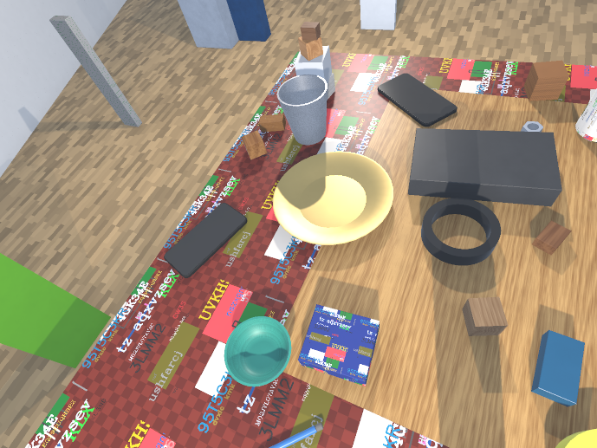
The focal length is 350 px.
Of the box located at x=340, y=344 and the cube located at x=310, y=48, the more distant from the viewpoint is the cube.
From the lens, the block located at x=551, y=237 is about 461 millimeters away.
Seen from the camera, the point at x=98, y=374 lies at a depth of 480 millimeters.
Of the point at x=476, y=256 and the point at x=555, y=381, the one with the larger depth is the point at x=476, y=256.
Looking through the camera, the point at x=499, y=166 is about 518 millimeters away.
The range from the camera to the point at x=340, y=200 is 577 millimeters.
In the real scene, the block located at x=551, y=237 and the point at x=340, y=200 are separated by 292 millimeters, point to point.
